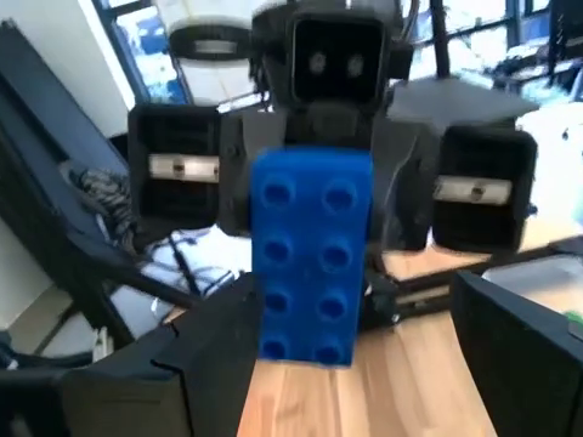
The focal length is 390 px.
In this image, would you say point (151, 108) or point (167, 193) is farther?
point (167, 193)

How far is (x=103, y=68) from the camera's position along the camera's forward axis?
3.042 m

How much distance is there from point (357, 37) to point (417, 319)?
483 mm

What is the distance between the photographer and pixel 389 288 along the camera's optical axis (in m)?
0.609

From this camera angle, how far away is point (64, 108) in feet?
9.470

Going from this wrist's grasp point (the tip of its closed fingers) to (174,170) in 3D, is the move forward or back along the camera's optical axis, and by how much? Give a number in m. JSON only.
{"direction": "forward", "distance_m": 0.086}

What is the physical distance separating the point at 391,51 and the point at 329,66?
3.1cm

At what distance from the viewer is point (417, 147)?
16.2 centimetres

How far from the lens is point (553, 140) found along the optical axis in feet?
9.755

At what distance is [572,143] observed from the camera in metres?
2.805

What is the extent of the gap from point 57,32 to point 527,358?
353.5 cm

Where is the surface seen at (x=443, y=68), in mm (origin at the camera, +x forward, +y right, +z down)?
(1306, 522, -513)

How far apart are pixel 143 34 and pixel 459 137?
3.530 m

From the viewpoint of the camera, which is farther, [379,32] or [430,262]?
[430,262]

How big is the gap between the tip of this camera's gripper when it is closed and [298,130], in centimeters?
10.5

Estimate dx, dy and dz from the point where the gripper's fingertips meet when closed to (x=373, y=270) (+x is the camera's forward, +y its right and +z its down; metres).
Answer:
(0.558, 0.122, 0.069)

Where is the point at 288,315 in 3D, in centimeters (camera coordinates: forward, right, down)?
(11.7, -0.1, 2.9)

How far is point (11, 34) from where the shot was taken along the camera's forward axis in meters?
2.705

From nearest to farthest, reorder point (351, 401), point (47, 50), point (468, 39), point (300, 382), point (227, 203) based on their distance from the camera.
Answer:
point (227, 203), point (351, 401), point (300, 382), point (468, 39), point (47, 50)

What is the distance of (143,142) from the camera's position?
0.190m

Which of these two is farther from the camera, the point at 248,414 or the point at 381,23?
the point at 248,414

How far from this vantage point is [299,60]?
0.632 ft

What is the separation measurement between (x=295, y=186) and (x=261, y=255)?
2.2 centimetres

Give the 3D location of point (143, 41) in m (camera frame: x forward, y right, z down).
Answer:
(3.194, -1.155, -1.393)

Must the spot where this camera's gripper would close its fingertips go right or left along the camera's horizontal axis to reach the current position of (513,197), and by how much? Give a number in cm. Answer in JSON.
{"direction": "right", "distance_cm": 8.2}

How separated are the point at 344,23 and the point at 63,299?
3.203 meters

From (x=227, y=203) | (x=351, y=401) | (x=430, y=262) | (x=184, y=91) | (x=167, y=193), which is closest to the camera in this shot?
(x=227, y=203)
